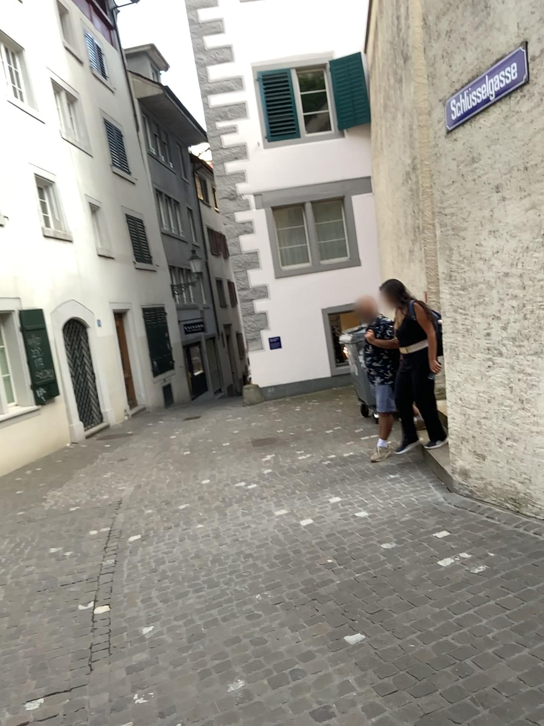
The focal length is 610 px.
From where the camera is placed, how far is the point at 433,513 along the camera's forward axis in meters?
4.12

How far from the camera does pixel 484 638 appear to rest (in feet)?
8.07

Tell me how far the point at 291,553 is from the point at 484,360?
178 centimetres

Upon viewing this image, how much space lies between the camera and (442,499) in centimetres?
434

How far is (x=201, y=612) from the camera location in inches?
134

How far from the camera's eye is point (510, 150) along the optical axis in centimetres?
338

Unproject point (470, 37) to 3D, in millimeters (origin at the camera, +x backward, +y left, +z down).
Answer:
(-3654, -1205, -1919)

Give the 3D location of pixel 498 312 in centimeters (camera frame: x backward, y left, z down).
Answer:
(-368, -139, -26)

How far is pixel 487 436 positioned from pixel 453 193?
5.28 feet

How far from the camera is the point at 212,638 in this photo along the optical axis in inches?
121

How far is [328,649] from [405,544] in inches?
46.2

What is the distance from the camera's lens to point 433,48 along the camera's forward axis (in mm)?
4105

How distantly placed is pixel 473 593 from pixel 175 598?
1781 mm

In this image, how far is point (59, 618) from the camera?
379cm

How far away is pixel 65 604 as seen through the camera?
13.1 feet

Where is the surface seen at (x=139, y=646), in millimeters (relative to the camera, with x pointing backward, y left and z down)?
(-3170, 691, 1526)
